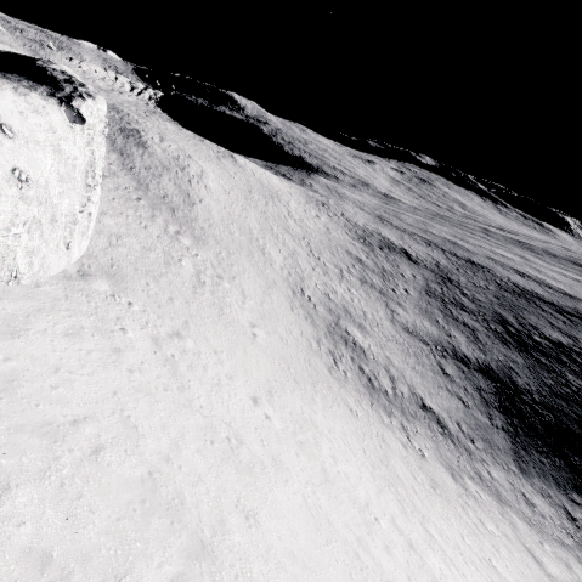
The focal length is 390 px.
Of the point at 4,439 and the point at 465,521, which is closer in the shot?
the point at 4,439

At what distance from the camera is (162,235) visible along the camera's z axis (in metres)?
28.6

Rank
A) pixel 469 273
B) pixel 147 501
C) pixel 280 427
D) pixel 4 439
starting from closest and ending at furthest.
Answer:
pixel 4 439
pixel 147 501
pixel 280 427
pixel 469 273

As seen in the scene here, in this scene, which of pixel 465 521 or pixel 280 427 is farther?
pixel 465 521

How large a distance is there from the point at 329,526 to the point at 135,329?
10.6 m

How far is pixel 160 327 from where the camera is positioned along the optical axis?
19029 millimetres

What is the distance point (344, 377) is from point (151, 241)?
58.4 ft

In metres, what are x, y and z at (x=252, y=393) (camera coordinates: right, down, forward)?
(-1.85, 4.97, 20.08)

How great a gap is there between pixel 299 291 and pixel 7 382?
29.6 metres

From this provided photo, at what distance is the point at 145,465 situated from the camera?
1046 centimetres

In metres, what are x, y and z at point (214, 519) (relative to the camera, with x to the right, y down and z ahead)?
(-1.84, 5.57, 10.36)

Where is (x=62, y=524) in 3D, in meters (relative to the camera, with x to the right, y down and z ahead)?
(-4.02, 4.09, 7.65)

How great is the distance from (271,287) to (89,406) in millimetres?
24726

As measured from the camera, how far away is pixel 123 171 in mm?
32170

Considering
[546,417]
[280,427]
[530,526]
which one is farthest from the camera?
[546,417]

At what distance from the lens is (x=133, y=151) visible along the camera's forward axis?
36.4 metres

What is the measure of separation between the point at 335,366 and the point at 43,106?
25.3 metres

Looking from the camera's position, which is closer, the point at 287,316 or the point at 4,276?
the point at 4,276

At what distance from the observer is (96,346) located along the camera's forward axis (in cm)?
1407

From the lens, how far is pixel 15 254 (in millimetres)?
13641

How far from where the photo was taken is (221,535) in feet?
32.9

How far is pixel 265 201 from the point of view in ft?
171

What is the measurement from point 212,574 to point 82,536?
279 cm
